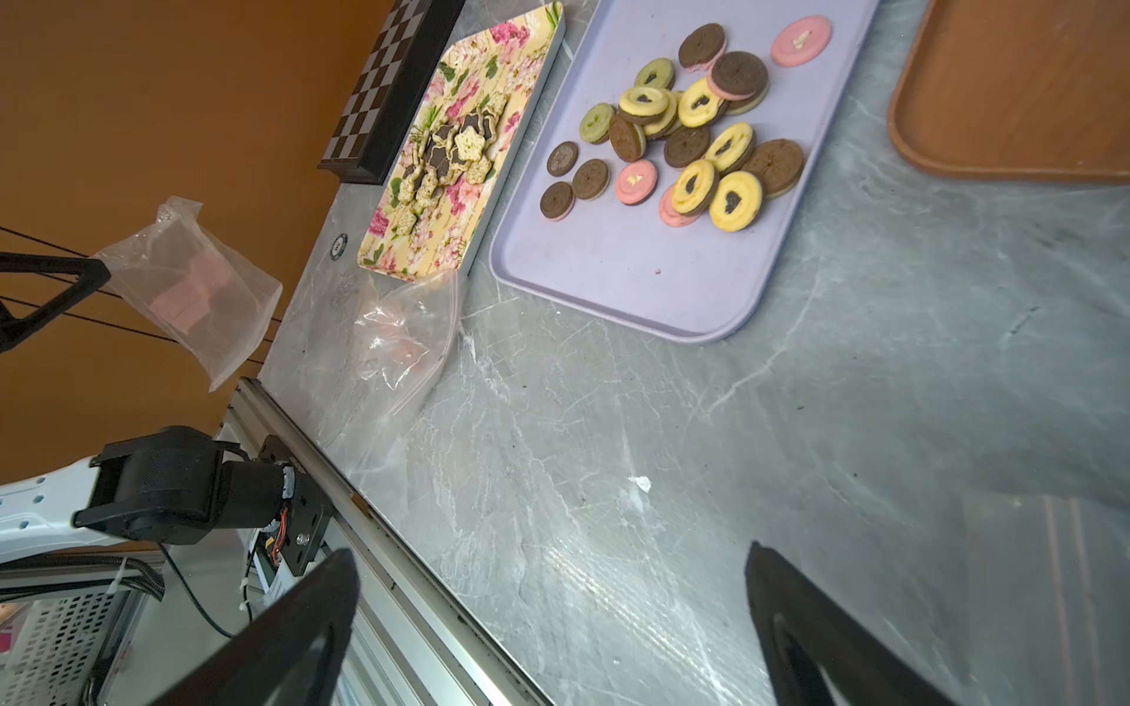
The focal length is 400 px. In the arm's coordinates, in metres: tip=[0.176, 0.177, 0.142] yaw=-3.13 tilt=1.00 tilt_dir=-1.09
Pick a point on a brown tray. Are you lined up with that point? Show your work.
Brown tray: at (1010, 101)
Where the gripper would land if lowered straight down: (711, 544)
Gap right in the picture ≈ 0.155 m
Gap up in the picture ≈ 0.171 m
Picture right, in the arm's axes = (cos(yaw), sin(yaw)) = (cos(-3.13), sin(-3.13)) = (-1.000, -0.012)
Picture up, in the arm's axes = (-sin(yaw), cos(yaw)) = (0.012, -1.000)
Move = gap right * picture right + gap up * picture up = 0.155 * (-1.000, -0.012) + 0.171 * (0.012, -1.000) = (-0.153, -0.173) m
Goal = tip + move = (0.176, 0.177) + (-0.153, -0.173) = (0.023, 0.004) m
Length of the move = sqrt((-0.153)^2 + (-0.173)^2) = 0.231 m
Lined up (within 0.02 m)? 0.231 >= 0.02, so no
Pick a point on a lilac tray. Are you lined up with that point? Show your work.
Lilac tray: at (677, 283)
Where the gripper would land if lowered straight down: (711, 544)
Gap right in the picture ≈ 0.001 m
Gap up in the picture ≈ 0.138 m
Picture right, in the arm's axes = (cos(yaw), sin(yaw)) = (cos(-3.13), sin(-3.13)) = (-1.000, -0.012)
Picture up, in the arm's axes = (-sin(yaw), cos(yaw)) = (0.012, -1.000)
Move = gap right * picture right + gap up * picture up = 0.001 * (-1.000, -0.012) + 0.138 * (0.012, -1.000) = (0.001, -0.138) m
Goal = tip + move = (0.176, 0.177) + (0.001, -0.138) = (0.177, 0.039) m
Length of the move = sqrt(0.001^2 + (-0.138)^2) = 0.138 m
Lined up (within 0.02 m)? 0.138 >= 0.02, so no
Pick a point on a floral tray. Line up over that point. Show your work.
Floral tray: at (425, 229)
Where the gripper would land if lowered straight down: (711, 544)
Gap right in the picture ≈ -0.265 m
Gap up in the picture ≈ 0.289 m
Picture right, in the arm's axes = (cos(yaw), sin(yaw)) = (cos(-3.13), sin(-3.13)) = (-1.000, -0.012)
Picture up, in the arm's axes = (-sin(yaw), cos(yaw)) = (0.012, -1.000)
Move = gap right * picture right + gap up * picture up = -0.265 * (-1.000, -0.012) + 0.289 * (0.012, -1.000) = (0.268, -0.286) m
Goal = tip + move = (0.176, 0.177) + (0.268, -0.286) = (0.444, -0.109) m
Length of the move = sqrt(0.268^2 + (-0.286)^2) = 0.392 m
Lined up to begin with (within 0.02 m)? 0.392 >= 0.02, so no
